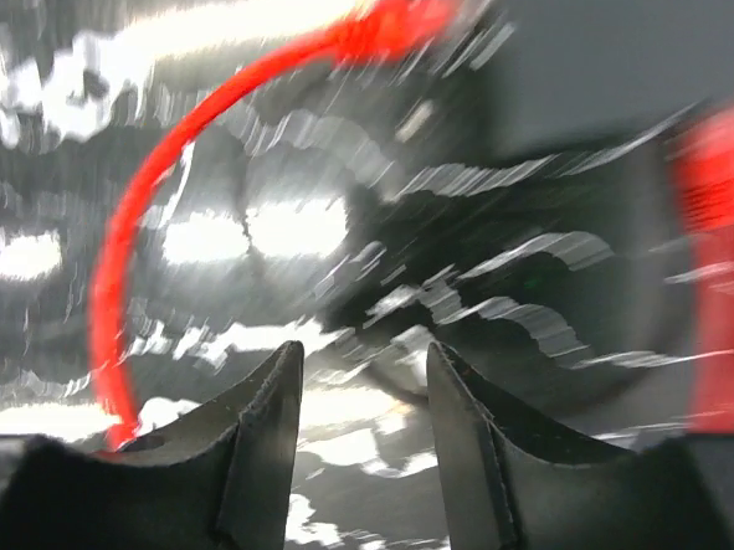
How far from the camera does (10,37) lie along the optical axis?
16.7 centimetres

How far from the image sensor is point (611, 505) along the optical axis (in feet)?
0.143

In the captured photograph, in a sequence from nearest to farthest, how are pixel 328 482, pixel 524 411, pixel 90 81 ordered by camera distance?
pixel 524 411 → pixel 90 81 → pixel 328 482

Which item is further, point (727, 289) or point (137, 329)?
point (137, 329)

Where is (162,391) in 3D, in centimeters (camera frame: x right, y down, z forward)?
(-8.1, 4.6, 19.0)

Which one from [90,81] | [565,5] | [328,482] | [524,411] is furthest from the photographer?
[328,482]

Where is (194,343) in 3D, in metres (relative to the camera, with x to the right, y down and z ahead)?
(-0.065, 0.026, 0.184)

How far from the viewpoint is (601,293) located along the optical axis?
16.1 centimetres

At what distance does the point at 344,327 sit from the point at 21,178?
13.0 cm

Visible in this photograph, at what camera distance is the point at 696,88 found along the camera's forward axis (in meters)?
0.144

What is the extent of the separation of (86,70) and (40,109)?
2.3cm

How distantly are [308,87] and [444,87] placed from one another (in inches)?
1.70

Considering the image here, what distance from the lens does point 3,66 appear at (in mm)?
170

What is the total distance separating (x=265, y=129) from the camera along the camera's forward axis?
16.3 centimetres

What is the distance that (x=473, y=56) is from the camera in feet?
0.494

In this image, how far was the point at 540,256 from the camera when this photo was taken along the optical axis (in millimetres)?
161

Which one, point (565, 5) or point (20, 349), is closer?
point (565, 5)

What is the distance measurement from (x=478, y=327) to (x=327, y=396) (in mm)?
62

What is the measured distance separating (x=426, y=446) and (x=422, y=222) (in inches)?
3.31

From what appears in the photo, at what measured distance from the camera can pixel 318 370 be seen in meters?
0.180

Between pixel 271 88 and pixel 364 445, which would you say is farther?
pixel 364 445

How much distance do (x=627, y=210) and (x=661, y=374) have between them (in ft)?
0.192

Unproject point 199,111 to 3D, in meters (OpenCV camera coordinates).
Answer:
(-0.056, -0.055, 0.164)
